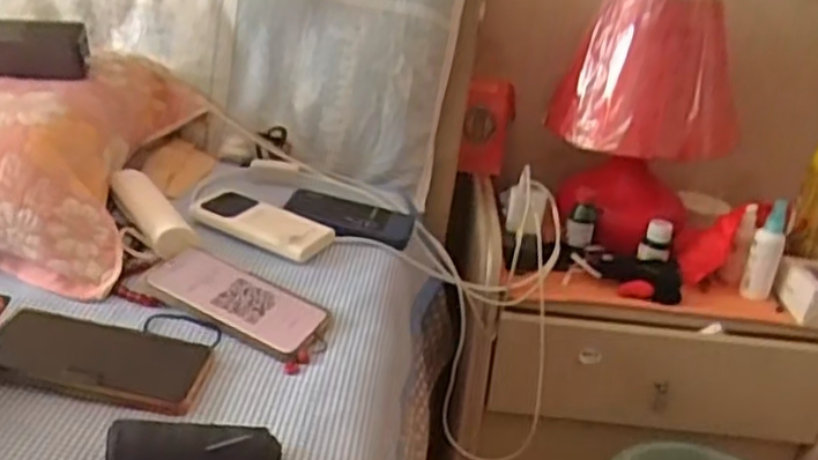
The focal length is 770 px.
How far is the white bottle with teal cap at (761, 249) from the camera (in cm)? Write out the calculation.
Endpoints: (782, 198), (751, 299)
Actual size ≈ 13.8 cm
Apparent size = √((782 - 751)² + (299 - 198)²) = 106 px
Distance = focal length · actual size / apparent size = 770 · 13.8 / 106 = 100.2 cm
